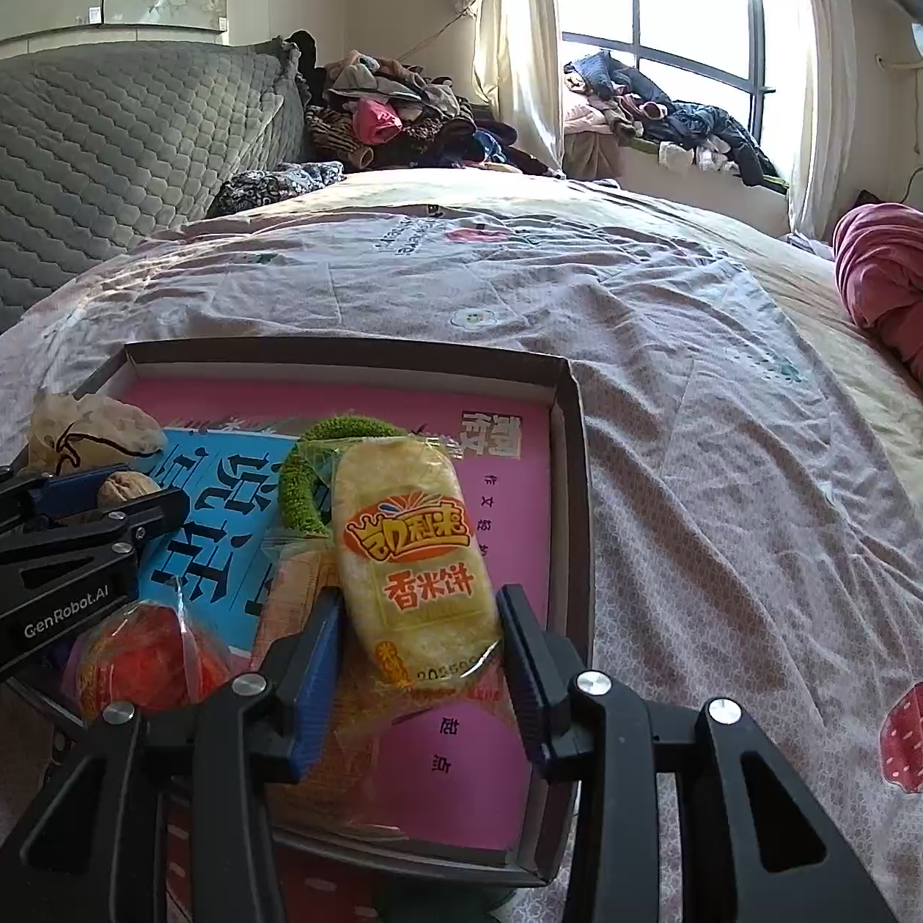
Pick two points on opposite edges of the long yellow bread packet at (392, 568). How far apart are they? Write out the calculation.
Real span ≈ 3.7 cm
Endpoints: (341, 583), (477, 545)
Span in pixels = √((477 − 341)² + (583 − 545)²) = 141 px
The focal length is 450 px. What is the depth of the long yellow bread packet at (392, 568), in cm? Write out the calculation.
Depth = focal length × real span ÷ span in pixels = 450 × 3.7 ÷ 141 = 11.8 cm
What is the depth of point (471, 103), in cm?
159.4
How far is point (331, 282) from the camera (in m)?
0.362
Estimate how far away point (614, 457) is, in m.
0.209
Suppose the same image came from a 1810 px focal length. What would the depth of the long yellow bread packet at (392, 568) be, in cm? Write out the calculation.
Depth = focal length × real span ÷ span in pixels = 1810 × 3.7 ÷ 141 = 47.5 cm
